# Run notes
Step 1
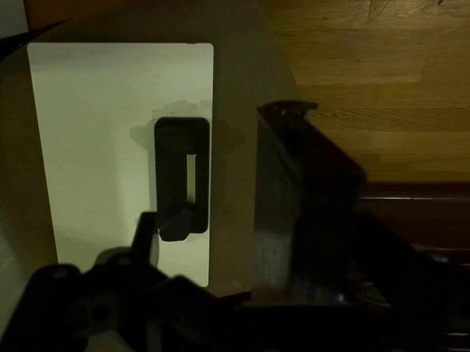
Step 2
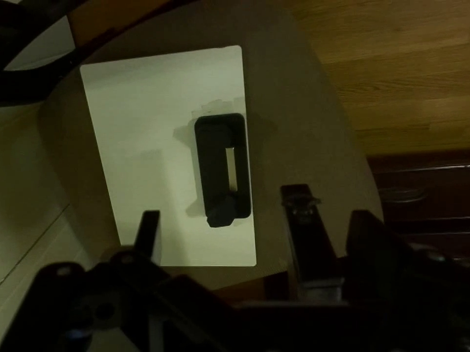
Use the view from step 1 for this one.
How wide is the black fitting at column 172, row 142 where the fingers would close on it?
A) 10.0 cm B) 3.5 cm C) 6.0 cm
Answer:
C
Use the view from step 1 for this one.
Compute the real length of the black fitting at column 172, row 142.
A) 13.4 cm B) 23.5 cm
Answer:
A
